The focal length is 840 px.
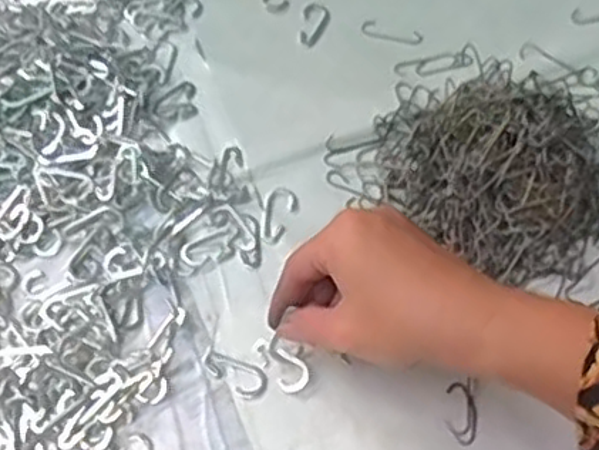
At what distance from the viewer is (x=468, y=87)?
50.7cm

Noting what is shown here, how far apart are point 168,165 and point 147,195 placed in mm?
25

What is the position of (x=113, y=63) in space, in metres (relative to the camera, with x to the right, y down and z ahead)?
(-0.121, -0.105, 0.552)

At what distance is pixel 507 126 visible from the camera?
0.469 metres

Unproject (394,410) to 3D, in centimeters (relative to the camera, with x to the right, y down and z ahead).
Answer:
(4.8, 9.4, 42.3)

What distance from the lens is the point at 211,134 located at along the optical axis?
531mm

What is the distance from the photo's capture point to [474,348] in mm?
346

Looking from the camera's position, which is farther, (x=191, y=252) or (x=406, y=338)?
(x=191, y=252)

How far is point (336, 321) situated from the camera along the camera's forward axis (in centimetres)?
37.1

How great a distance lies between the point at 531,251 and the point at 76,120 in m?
0.283

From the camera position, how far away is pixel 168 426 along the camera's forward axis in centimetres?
42.5

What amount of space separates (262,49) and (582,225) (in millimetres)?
240

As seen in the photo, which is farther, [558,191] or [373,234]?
[558,191]

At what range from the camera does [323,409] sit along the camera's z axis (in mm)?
428

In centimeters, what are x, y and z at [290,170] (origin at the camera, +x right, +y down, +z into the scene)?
(-0.5, -3.3, 51.3)

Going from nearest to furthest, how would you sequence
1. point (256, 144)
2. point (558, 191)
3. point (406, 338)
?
point (406, 338) → point (558, 191) → point (256, 144)

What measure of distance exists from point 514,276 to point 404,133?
0.367 ft

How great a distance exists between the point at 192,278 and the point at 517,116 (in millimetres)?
201

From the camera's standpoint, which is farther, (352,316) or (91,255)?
(91,255)

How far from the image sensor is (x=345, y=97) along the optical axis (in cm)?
54.6

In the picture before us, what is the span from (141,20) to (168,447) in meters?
0.309

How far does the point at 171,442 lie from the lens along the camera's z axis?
421 mm

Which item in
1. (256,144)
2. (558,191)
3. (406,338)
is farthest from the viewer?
(256,144)
